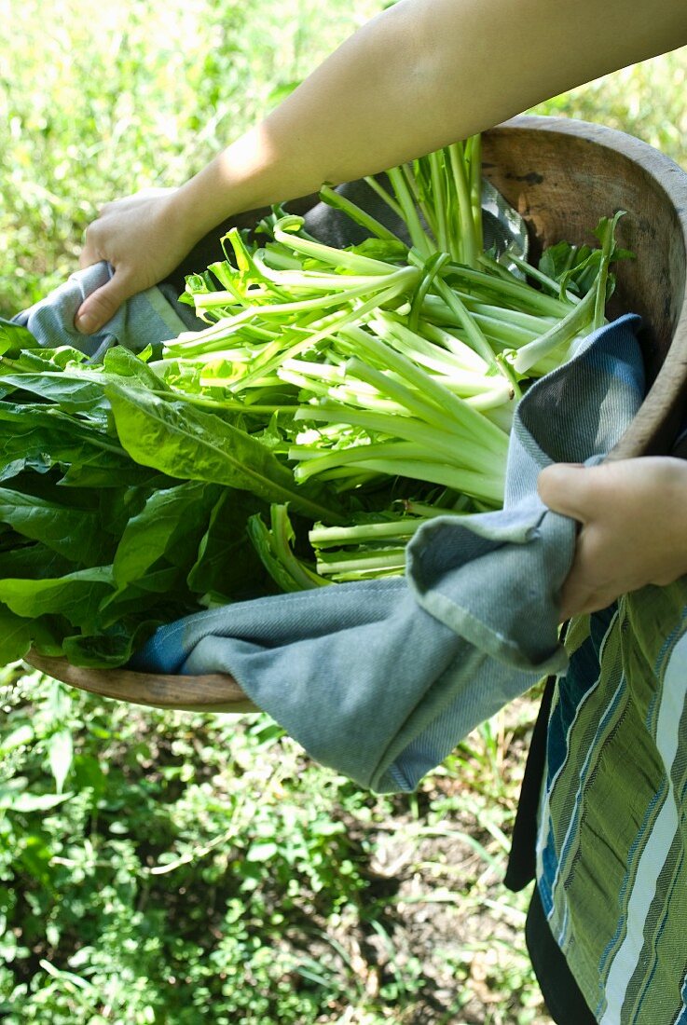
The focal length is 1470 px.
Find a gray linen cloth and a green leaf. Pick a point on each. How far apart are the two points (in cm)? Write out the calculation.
Gray linen cloth: at (426, 618), depth ~ 102.5 cm
Green leaf: at (202, 449), depth ~ 120.6 cm
Offset in the image plane ~ 21.4 cm
Depth offset = 120.6 - 102.5 = 18.1 cm
Total distance = sqrt(offset in the image plane**2 + depth offset**2) = sqrt(21.4**2 + 18.1**2) = 28.0 cm
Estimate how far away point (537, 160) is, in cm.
147.6
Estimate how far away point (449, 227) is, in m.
1.499
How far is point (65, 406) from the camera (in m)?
1.264
